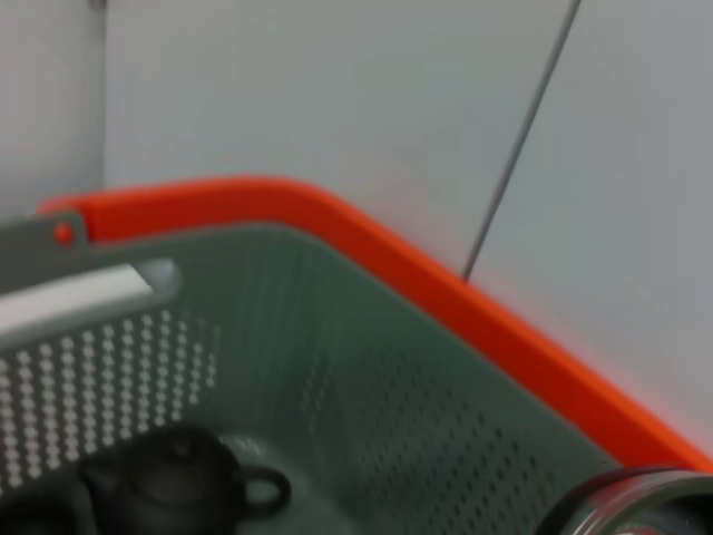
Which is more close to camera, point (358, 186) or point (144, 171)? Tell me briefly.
Closer: point (358, 186)
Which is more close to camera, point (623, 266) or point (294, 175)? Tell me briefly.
Closer: point (623, 266)
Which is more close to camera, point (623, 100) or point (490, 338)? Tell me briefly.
Closer: point (623, 100)
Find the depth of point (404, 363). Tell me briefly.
About 35.4 cm from the camera.
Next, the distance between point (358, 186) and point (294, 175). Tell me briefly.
approx 6.4 cm
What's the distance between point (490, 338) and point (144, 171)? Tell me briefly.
approx 41.5 cm
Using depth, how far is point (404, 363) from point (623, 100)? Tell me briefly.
Looks like 16.6 cm.
